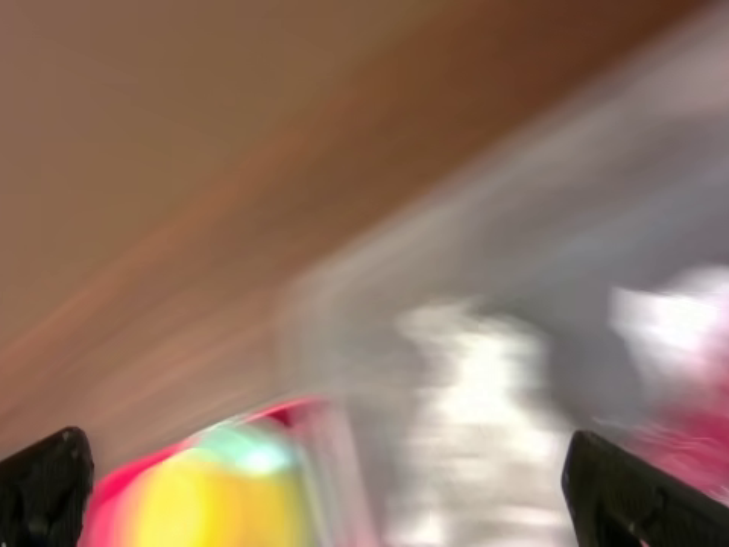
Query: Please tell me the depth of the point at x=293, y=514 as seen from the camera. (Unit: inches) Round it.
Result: 11 in.
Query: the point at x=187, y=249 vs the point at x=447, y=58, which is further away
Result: The point at x=187, y=249.
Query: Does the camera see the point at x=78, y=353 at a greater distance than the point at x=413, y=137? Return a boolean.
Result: True
